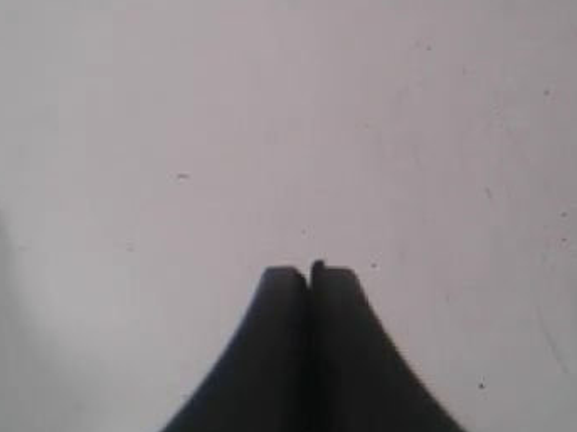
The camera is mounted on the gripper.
Of the spot at [544, 421] and the spot at [281, 426], the more distant from the viewpoint is the spot at [544, 421].
When the spot at [234, 357] and the spot at [438, 244] are compared by distance to the camera, the closer is the spot at [234, 357].
Going straight from the spot at [544, 421] to the spot at [520, 200] covers 0.08m.
The range from the camera to the spot at [224, 293] is 0.31m.
The direct distance between the spot at [438, 244] and the spot at [224, 293] works out to 0.08m.
The camera is separated from the spot at [520, 200] by 0.31m.
In this image, the depth of the spot at [14, 259] is roughly 0.32m.
The estimated distance from the spot at [281, 426] to the spot at [14, 259] is 0.26m.
